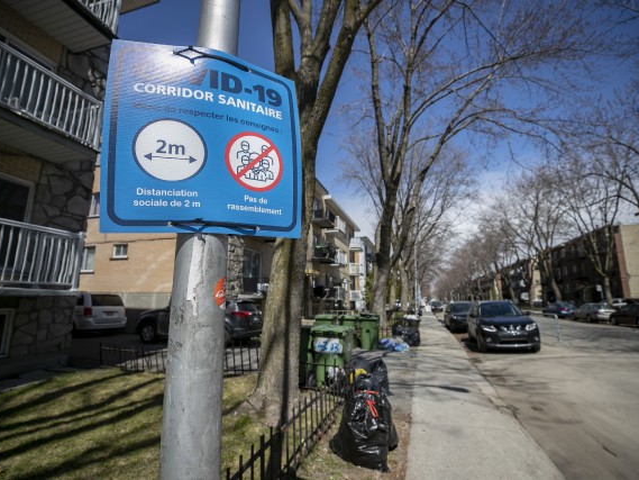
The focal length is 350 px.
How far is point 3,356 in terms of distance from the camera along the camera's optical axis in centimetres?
688

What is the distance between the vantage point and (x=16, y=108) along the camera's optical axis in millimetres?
6503

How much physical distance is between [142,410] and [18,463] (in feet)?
5.06

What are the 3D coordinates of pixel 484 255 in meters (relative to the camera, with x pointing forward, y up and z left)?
(60.70, -2.77, -29.15)

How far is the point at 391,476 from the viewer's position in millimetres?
3556

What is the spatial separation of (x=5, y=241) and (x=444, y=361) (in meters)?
11.2

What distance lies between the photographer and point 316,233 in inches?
1254

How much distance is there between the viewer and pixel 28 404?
17.6 ft

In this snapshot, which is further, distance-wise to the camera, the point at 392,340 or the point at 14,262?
the point at 392,340

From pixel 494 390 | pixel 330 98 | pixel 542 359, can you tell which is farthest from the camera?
pixel 542 359

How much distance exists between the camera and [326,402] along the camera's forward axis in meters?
5.06

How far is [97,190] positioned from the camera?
1899 cm

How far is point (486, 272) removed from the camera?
222 ft

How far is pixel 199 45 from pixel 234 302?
10462 mm

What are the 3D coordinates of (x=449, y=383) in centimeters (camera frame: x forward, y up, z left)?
(724, -301, -274)

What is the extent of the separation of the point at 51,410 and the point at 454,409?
607cm

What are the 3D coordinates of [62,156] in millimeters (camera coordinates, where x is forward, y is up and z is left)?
(7873, 1860, 5749)

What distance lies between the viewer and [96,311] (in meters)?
12.4

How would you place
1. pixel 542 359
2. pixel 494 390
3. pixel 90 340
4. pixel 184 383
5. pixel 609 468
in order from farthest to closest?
pixel 90 340 > pixel 542 359 > pixel 494 390 > pixel 609 468 > pixel 184 383

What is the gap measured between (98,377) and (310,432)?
16.5 ft

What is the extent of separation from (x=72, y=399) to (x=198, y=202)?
591 centimetres

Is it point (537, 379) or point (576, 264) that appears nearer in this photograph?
point (537, 379)

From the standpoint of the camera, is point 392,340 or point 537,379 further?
point 392,340
